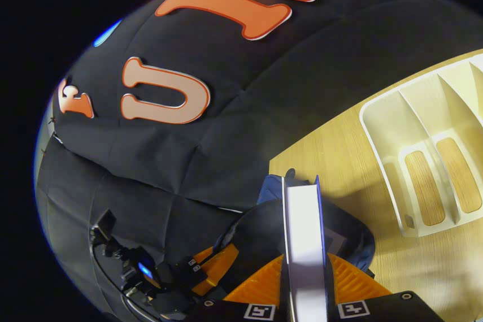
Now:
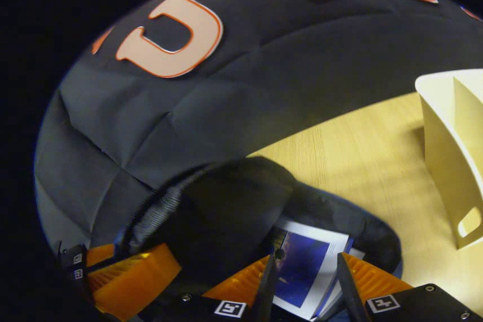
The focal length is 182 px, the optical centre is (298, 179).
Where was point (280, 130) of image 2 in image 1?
[289, 138]
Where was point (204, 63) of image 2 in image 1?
[208, 109]
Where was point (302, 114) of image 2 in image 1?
[301, 124]
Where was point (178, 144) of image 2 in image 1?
[213, 165]
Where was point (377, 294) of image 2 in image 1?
on the gripper
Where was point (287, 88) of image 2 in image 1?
[281, 111]
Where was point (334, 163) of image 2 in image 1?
[331, 163]
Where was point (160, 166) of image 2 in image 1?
[205, 183]
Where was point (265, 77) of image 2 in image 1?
[260, 108]
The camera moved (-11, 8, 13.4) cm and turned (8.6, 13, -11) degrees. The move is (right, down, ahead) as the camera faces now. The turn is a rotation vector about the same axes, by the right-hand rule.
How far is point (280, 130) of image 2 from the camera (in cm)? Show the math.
Same point in image 1: (289, 138)
Lens distortion: too large to triangulate
Estimated depth ≈ 55.3 cm
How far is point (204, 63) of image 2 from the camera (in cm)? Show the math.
Same point in image 1: (208, 109)
Lens distortion: too large to triangulate
Estimated depth ≈ 30.1 cm
